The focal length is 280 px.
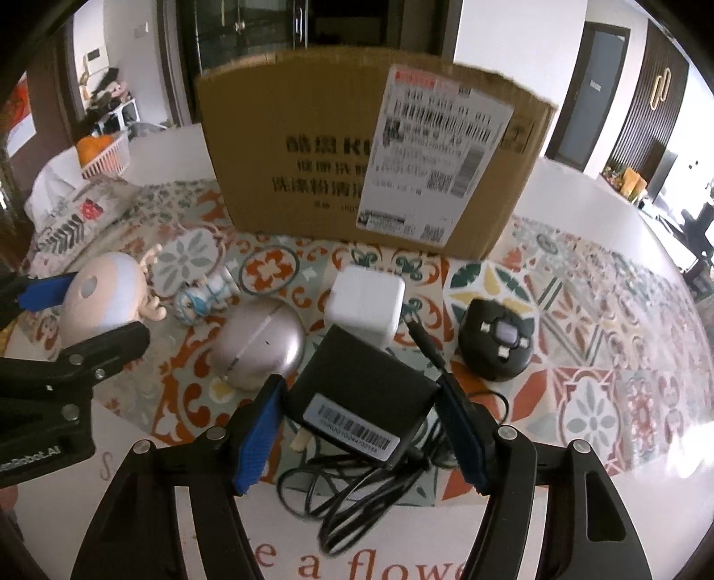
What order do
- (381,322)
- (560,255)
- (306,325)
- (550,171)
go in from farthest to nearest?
(550,171)
(560,255)
(306,325)
(381,322)

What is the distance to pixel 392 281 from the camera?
17.3cm

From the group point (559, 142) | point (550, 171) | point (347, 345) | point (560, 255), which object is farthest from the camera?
point (559, 142)

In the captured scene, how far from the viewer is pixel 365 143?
15.1 centimetres

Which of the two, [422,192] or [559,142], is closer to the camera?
[422,192]

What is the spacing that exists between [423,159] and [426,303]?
10.3 centimetres

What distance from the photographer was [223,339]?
146 mm

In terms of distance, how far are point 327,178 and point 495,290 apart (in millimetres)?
160

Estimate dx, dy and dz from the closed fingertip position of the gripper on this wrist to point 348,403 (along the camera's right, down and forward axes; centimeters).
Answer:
(-0.6, -0.1, -3.1)

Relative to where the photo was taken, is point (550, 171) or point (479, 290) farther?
point (550, 171)

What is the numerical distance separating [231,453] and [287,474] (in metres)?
0.082

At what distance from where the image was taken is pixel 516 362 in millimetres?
150

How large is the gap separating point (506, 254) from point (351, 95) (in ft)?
0.657

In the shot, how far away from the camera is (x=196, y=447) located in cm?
6.3

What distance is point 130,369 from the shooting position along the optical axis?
153 mm

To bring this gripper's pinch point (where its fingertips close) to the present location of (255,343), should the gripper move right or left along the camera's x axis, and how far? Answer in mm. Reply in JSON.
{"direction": "left", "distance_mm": 60}

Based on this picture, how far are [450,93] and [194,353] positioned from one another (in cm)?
23.3

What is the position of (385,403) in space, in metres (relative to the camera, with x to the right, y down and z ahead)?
(0.009, 0.036, 0.099)

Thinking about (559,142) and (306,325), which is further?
(559,142)

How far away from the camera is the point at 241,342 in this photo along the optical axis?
0.144 metres

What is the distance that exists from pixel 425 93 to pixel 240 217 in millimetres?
178

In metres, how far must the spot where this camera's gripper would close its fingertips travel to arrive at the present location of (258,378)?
0.059

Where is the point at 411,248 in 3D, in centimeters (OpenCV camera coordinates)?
(4.3, -4.9, 22.6)

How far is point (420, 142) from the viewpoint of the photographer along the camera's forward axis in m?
0.145

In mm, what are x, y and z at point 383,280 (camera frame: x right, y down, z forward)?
(14, -17, 173)

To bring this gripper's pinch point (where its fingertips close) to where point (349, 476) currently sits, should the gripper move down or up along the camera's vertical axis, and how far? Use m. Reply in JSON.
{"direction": "down", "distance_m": 0.058}

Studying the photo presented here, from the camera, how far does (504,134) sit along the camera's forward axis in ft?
0.417
